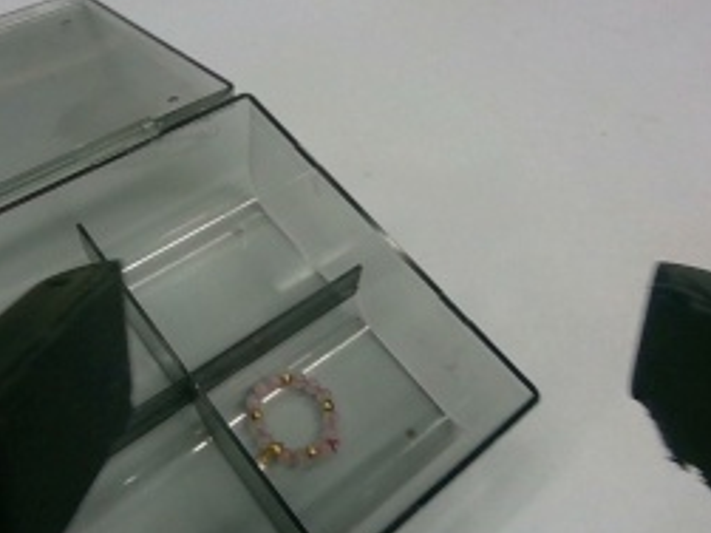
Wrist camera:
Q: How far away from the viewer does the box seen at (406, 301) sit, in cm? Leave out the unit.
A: 17.6
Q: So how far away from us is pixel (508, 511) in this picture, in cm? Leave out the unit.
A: 18.1
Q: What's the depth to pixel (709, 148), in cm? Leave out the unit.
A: 27.8
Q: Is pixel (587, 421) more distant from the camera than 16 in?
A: No.
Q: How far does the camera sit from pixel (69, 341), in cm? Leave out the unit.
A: 7.4
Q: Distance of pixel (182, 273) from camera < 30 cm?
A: Yes.
